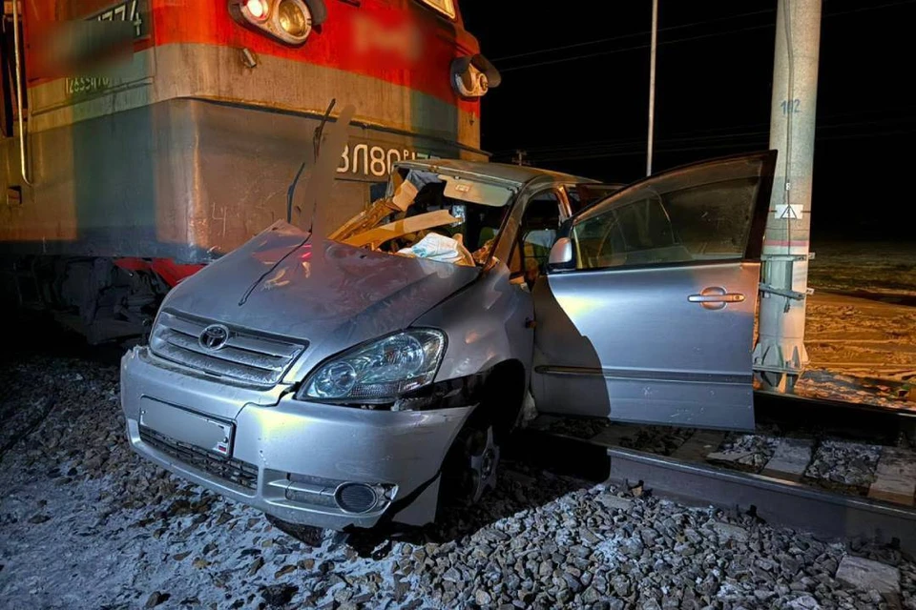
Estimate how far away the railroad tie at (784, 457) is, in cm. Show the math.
Edges: (761, 472), (813, 442)
True size ≈ 35.5 cm
Size in the image = √((813 − 761)² + (472 − 442)²) = 60 px
Focal length ≈ 640 px
Depth = focal length × true size / size in the image = 640 × 35.5 / 60 = 378.7 cm
